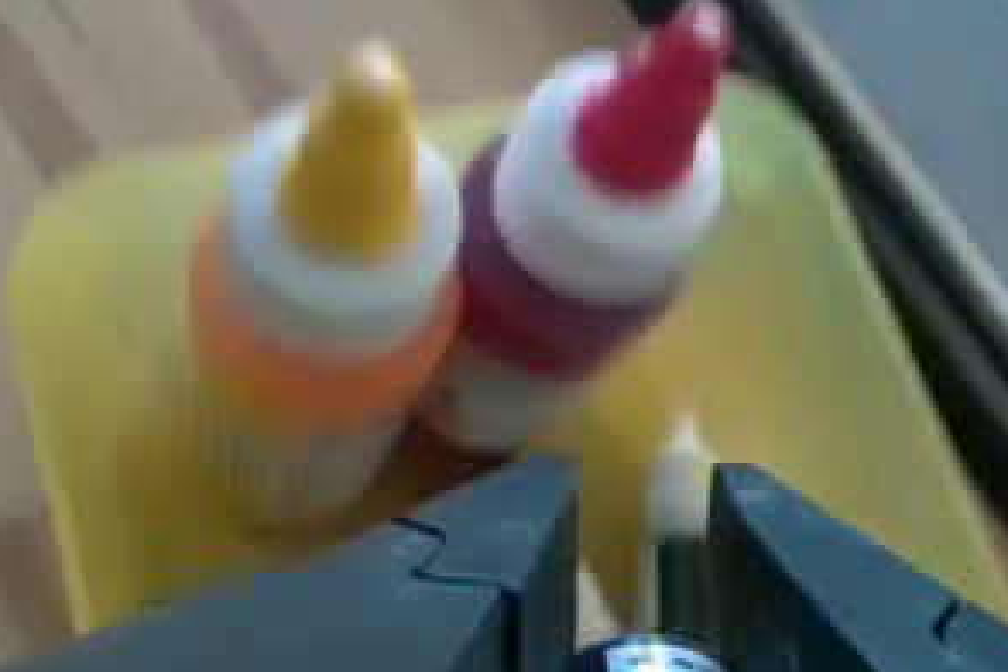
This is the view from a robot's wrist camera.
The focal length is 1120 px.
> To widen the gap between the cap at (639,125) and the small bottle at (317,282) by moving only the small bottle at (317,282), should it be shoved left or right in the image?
left
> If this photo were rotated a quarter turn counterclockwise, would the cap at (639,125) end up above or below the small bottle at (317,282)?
above
